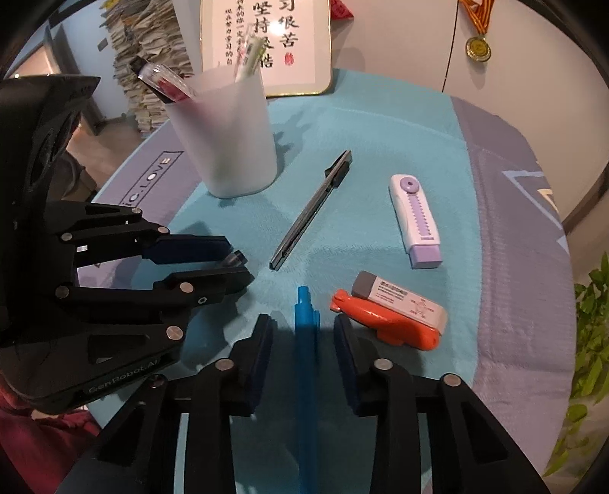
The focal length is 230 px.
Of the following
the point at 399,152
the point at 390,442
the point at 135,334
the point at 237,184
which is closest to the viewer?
the point at 390,442

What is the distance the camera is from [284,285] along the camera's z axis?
0.478 ft

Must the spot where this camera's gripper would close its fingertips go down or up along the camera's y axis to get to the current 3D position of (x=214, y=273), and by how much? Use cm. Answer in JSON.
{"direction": "up", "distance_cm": 2.9}

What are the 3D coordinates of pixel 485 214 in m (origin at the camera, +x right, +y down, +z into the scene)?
(0.163, -0.040, 0.160)

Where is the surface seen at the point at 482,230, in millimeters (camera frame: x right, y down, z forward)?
(150, -24, 153)

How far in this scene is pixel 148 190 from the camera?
0.205 metres

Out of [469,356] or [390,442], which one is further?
[469,356]

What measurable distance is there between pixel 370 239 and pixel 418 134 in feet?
0.528

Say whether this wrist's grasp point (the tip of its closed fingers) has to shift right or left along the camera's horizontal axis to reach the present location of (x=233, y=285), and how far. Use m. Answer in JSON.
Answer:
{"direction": "left", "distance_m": 0.043}

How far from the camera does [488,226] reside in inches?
6.07

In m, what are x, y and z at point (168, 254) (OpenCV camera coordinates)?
(-0.081, -0.003, 0.125)

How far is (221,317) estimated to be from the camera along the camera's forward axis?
0.138m

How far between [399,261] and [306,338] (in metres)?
0.080

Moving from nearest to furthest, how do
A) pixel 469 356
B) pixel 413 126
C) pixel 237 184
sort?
1. pixel 469 356
2. pixel 237 184
3. pixel 413 126

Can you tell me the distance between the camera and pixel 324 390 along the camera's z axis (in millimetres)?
114

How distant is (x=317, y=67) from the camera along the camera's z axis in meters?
0.237

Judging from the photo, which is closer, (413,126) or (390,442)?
(390,442)

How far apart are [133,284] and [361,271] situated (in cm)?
17.3

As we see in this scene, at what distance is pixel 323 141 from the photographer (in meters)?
0.212

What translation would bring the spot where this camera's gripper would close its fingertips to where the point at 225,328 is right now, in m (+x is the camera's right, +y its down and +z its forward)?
(-0.049, 0.006, 0.006)

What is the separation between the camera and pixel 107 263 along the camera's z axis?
0.166 metres

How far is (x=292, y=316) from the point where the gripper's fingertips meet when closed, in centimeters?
1.0

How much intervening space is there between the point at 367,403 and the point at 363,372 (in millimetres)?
12

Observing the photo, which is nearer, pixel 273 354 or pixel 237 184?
pixel 273 354

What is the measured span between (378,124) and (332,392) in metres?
0.262

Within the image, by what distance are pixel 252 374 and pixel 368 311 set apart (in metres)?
0.075

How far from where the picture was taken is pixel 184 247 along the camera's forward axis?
12.9cm
